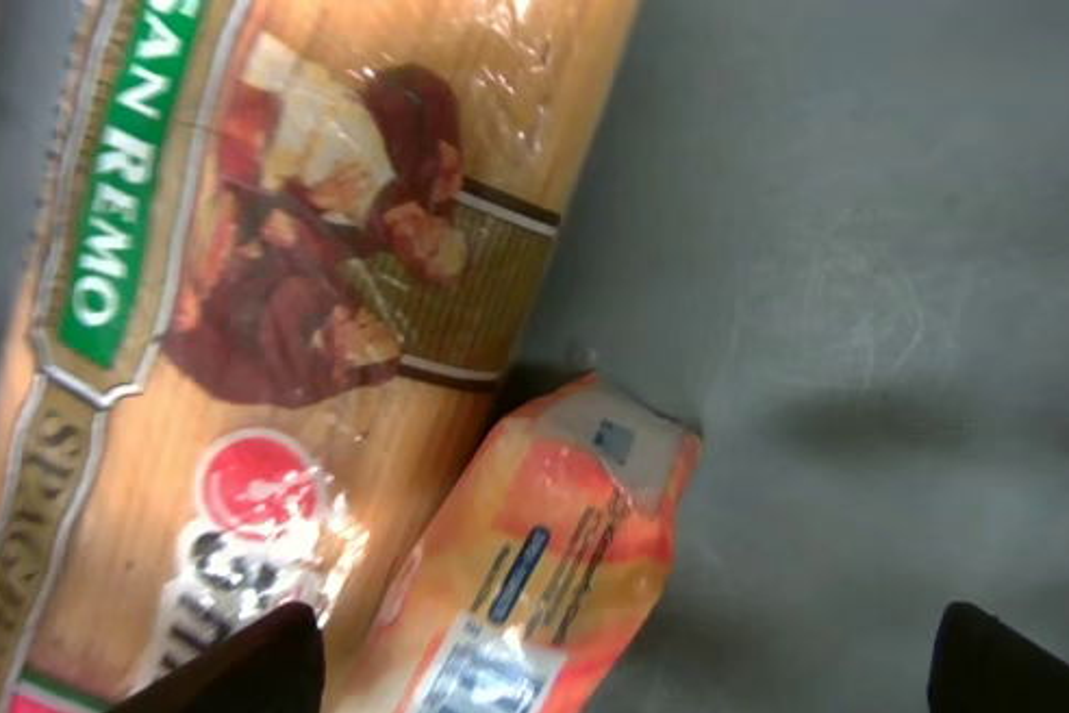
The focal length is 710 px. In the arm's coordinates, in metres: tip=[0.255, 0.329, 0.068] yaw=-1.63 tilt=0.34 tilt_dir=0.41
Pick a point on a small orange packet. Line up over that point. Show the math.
Small orange packet: pixel (529, 585)
Going straight down, the gripper lands at: (612, 633)
Gap right in the image ≈ -0.011 m
Gap up in the image ≈ 0.006 m
Image right, in the arm's axes = (cos(yaw), sin(yaw)) = (cos(-1.63), sin(-1.63)) = (-0.059, -0.998)
Image up, in the arm's axes = (-sin(yaw), cos(yaw)) = (0.998, -0.059)
Move = gap right · image right + gap up · image up = -0.011 · (-0.059, -0.998) + 0.006 · (0.998, -0.059) = (0.007, 0.011) m
Target = tip + move = (0.255, 0.329) + (0.007, 0.011) = (0.262, 0.340) m
Length of the move = √(0.007² + 0.011²) = 0.013 m
Lined up to begin with (within 0.02 m)? 0.013 < 0.02, so yes
